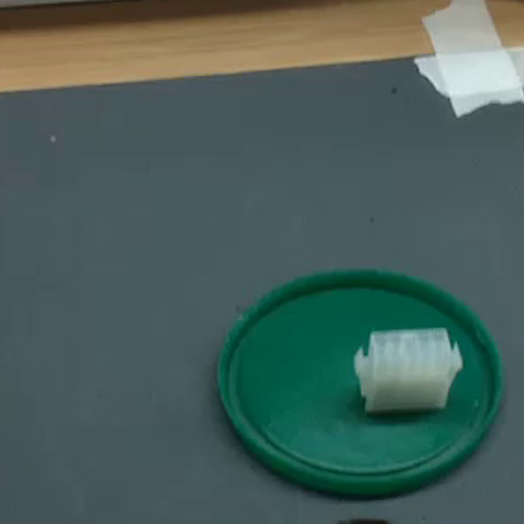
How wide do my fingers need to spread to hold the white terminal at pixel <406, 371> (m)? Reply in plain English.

The width of the white terminal at pixel <406, 371> is 0.031 meters.

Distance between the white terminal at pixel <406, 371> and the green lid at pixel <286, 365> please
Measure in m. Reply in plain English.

The distance of the white terminal at pixel <406, 371> from the green lid at pixel <286, 365> is about 0.043 meters.

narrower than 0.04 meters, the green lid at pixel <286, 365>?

no

